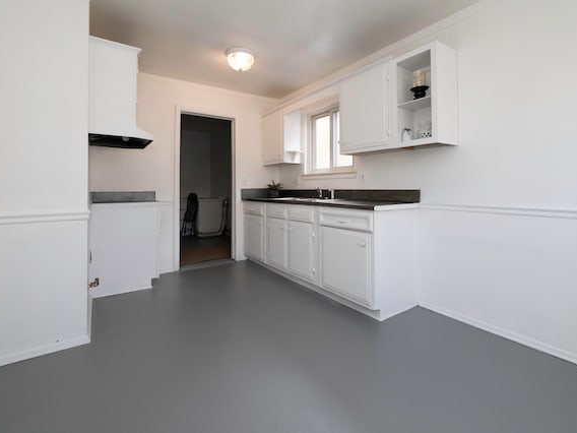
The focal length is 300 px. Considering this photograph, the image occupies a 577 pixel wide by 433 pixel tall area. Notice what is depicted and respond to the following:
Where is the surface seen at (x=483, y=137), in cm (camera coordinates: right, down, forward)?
(146, -59, 219)

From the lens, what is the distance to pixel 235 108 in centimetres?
432

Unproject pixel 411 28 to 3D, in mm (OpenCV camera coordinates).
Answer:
(1089, -1651, 2599)

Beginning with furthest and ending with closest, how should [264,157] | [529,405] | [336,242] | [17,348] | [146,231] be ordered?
[264,157], [146,231], [336,242], [17,348], [529,405]

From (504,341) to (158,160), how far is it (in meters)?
3.86

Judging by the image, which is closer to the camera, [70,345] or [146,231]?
[70,345]

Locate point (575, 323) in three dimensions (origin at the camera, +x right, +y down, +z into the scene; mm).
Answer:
(1732, 645, 1744)

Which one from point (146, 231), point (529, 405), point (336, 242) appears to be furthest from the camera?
point (146, 231)

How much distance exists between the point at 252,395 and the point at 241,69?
9.53ft

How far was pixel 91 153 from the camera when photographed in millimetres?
3338

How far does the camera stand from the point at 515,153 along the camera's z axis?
2005 millimetres

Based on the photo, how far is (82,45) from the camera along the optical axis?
2.04 m

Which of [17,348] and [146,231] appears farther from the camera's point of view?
[146,231]

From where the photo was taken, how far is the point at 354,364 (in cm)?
174

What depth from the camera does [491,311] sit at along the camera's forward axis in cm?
214

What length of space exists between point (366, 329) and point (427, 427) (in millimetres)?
927

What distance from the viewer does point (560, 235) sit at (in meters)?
1.80

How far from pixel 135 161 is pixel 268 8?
90.1 inches

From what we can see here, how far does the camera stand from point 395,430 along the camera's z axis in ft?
4.09

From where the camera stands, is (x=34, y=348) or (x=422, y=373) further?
(x=34, y=348)

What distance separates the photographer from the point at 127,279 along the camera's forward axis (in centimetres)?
308

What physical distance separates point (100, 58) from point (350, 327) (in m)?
2.84

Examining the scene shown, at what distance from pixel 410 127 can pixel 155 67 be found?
9.54 ft
